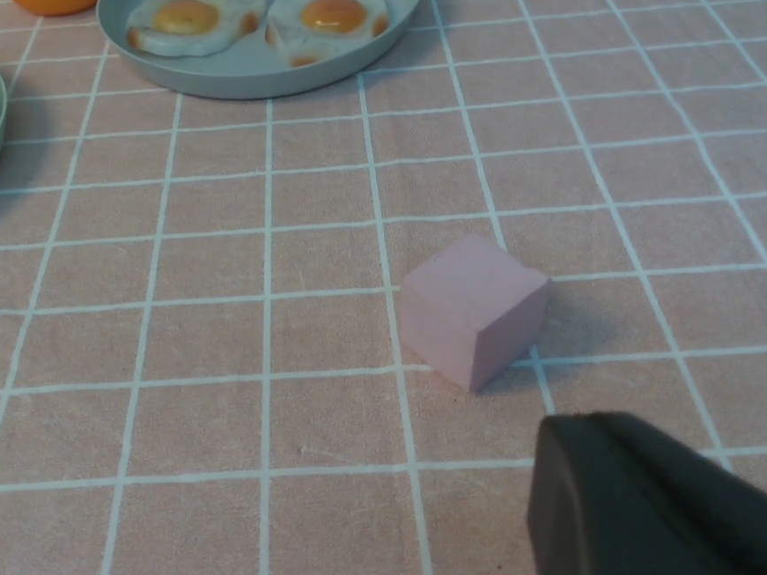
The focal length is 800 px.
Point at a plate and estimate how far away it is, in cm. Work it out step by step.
Location: (241, 74)
Endpoints: (99, 24), (408, 24)
Apparent span = 408 - 99 = 309 px
Real span ≈ 17.7 cm
Depth = focal length × real span / apparent span = 800 × 17.7 / 309 = 45.8 cm
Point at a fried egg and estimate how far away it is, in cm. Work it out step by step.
Location: (190, 21)
Endpoints: (128, 23), (263, 19)
Apparent span = √((263 - 128)² + (23 - 19)²) = 135 px
Real span ≈ 8.0 cm
Depth = focal length × real span / apparent span = 800 × 8.0 / 135 = 47.4 cm
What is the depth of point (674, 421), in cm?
26.3
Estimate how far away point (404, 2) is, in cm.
45.9
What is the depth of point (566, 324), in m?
0.29
